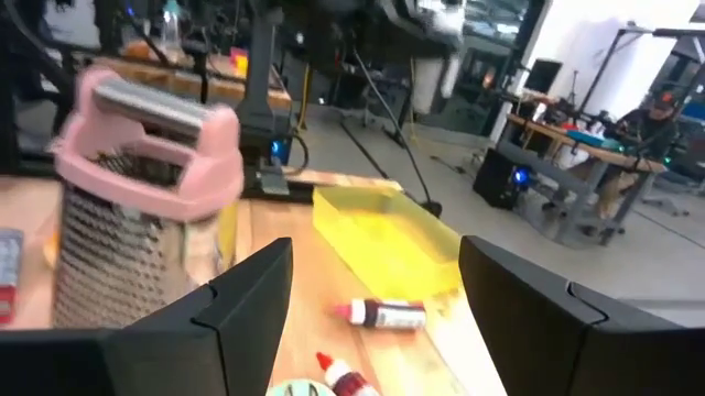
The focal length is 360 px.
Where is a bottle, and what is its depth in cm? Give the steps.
Position in the image: (376, 314)
Opposite edges: (335, 311), (425, 316)
Span in pixels = sqrt((425 - 335)^2 + (316 - 311)^2) = 90 px
Physical span: about 11.5 cm
Depth = focal length * physical span / span in pixels = 360 * 11.5 / 90 = 46.0 cm
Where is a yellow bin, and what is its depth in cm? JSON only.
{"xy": [394, 243], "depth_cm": 66.6}
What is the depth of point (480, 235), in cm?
286.5
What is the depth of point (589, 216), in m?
3.22
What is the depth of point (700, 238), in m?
4.12
